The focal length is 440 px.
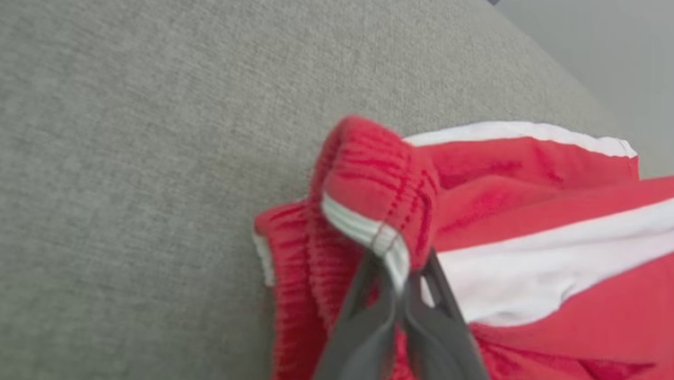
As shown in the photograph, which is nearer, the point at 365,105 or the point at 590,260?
the point at 590,260

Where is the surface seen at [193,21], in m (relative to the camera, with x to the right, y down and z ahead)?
(-0.045, -0.055, 0.154)

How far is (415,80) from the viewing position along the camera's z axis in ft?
0.663

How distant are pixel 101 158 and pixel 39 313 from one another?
0.134ft

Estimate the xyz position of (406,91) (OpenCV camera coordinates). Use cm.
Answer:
(3.1, -4.4, 19.6)

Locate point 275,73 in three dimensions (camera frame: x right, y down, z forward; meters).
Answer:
(-0.021, -0.041, 0.163)

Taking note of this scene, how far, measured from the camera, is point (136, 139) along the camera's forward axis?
13.1 centimetres

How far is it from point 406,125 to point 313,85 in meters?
0.043

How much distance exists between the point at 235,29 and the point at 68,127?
64mm

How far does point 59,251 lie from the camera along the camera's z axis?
11.3 cm

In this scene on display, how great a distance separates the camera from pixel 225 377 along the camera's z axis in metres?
0.120

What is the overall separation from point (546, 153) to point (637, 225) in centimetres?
7.4

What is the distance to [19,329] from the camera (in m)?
0.105

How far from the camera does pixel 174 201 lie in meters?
0.130

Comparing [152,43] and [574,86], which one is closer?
[152,43]

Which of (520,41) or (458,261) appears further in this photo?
(520,41)

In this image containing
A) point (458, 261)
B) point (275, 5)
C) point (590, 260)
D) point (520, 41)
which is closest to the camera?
point (458, 261)

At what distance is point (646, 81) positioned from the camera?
2.021ft

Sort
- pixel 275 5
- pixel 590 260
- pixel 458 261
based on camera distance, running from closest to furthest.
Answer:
pixel 458 261 < pixel 590 260 < pixel 275 5

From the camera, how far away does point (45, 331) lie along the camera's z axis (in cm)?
10.7

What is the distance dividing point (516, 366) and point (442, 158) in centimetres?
8.7

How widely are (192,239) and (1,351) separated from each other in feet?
0.154

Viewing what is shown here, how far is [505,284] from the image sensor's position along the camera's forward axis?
122 mm
